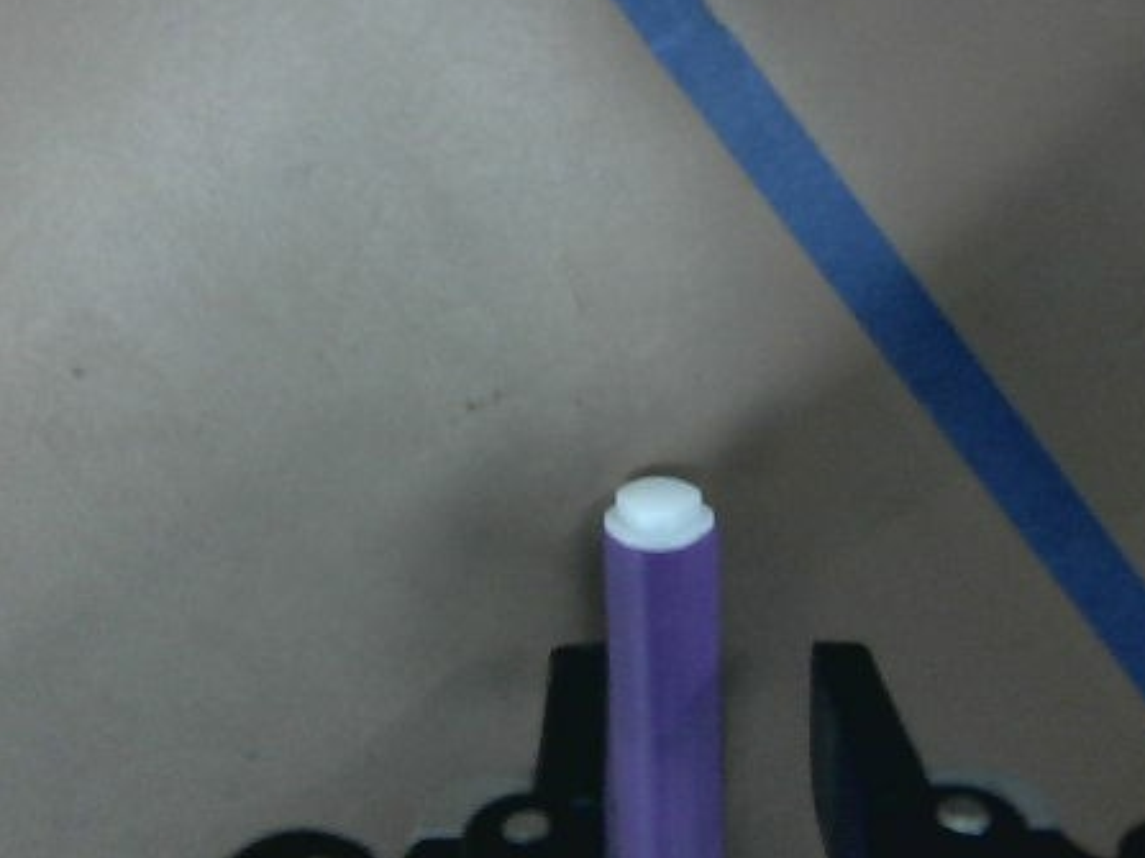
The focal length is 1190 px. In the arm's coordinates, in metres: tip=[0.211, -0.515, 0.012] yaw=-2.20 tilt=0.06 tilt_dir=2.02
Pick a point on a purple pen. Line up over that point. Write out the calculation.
Purple pen: pixel (664, 823)
Where the gripper would land: (707, 703)
Offset right in the picture ≈ -0.006 m
Offset up in the picture ≈ -0.018 m
Picture right, in the arm's axes = (cos(yaw), sin(yaw)) = (cos(-2.20), sin(-2.20)) = (-0.589, -0.808)
Picture up, in the arm's axes = (-sin(yaw), cos(yaw)) = (0.808, -0.589)
Move = offset right × picture right + offset up × picture up = -0.006 × (-0.589, -0.808) + (-0.018) × (0.808, -0.589) = (-0.011, 0.015) m
Target = tip + move = (0.211, -0.515) + (-0.011, 0.015) = (0.200, -0.500) m
Length of the move = √((-0.011)² + 0.015²) = 0.019 m
Lined up to begin with (within 0.02 m)? 0.019 < 0.02, so yes
